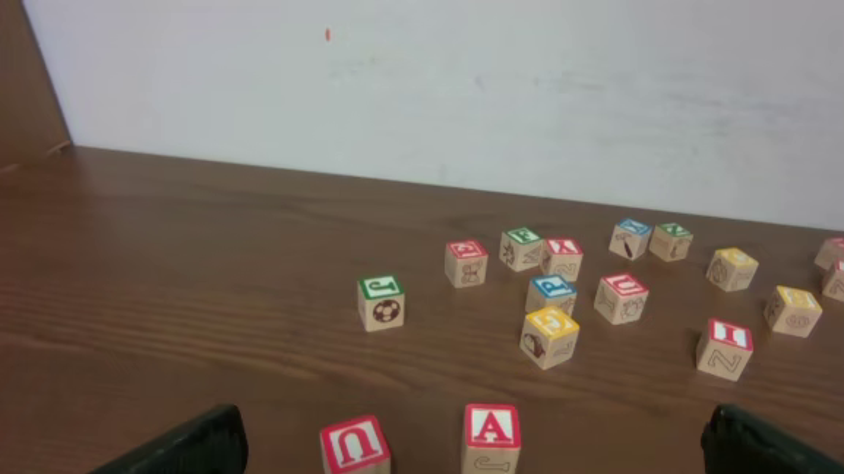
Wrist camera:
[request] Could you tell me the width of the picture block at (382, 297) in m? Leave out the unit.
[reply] 0.034
